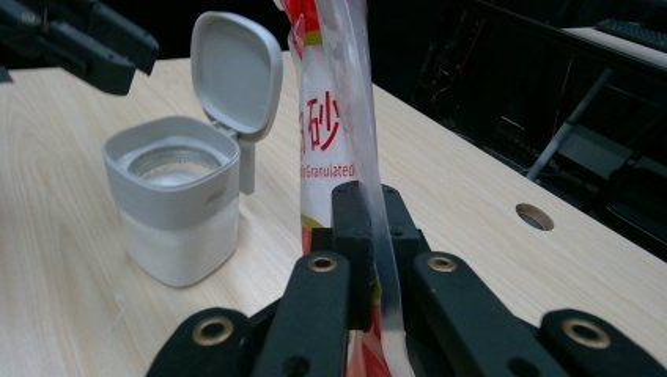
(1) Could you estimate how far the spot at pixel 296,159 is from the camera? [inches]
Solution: About 16.5 in
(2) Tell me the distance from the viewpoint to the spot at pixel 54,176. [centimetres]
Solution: About 31.9 cm
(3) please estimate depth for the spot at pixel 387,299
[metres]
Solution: About 0.077 m
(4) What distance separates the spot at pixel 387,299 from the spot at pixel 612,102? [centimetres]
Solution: About 178.9 cm
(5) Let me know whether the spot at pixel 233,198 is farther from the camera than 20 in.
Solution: No
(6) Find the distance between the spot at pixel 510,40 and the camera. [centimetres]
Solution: About 165.3 cm
